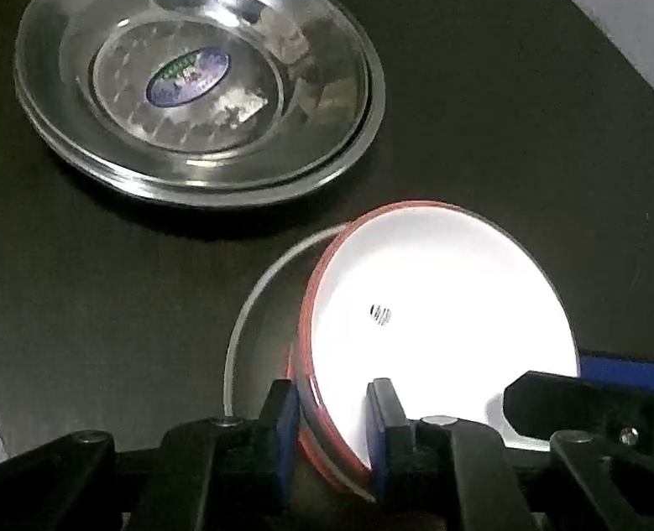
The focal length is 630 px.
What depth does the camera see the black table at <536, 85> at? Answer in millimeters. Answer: About 371 mm
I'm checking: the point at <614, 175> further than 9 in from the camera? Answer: Yes
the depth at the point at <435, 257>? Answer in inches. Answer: About 7.5 in
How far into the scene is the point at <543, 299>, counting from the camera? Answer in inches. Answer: About 7.3 in
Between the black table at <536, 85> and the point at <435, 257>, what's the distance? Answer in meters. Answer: About 0.233 m
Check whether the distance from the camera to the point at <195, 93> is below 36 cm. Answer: Yes
